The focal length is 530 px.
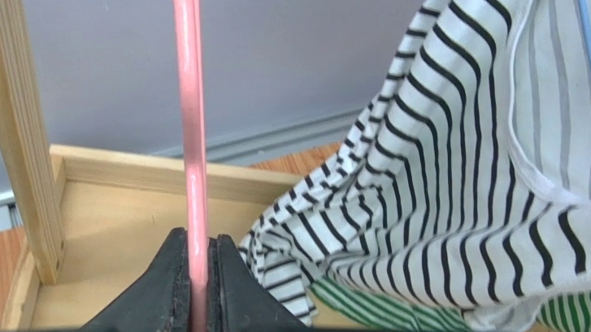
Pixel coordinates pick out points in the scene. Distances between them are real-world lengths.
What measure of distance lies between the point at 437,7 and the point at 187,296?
1.261 feet

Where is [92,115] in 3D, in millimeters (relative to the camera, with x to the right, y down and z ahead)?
(-229, -57, 564)

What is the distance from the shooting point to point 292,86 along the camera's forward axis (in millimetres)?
706

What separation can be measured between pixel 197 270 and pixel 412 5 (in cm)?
65.0

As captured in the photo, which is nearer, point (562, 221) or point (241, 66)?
point (562, 221)

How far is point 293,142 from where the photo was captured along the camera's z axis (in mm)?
731

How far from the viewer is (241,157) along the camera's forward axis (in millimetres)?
699

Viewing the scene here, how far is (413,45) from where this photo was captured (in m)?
0.439

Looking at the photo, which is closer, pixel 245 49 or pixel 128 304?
pixel 128 304

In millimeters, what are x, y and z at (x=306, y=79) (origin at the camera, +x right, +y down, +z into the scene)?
(11, -114, 707)

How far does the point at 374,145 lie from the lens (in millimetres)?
449

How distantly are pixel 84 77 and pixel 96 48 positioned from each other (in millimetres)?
40

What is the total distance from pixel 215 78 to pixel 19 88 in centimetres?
33.5

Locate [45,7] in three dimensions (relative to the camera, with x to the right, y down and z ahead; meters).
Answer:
(-0.218, -0.140, 0.432)

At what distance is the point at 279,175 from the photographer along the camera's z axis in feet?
1.967

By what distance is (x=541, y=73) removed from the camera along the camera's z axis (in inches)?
14.01

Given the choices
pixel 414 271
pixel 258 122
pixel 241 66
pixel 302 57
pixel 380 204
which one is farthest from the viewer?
pixel 258 122

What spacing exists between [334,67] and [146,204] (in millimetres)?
312

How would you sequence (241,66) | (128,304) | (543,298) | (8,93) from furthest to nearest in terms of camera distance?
(241,66)
(543,298)
(8,93)
(128,304)

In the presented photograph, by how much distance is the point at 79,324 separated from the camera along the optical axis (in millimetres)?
482

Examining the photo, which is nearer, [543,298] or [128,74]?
[543,298]

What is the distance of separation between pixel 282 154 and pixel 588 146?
1.436 ft

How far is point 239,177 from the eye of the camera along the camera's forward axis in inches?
22.94
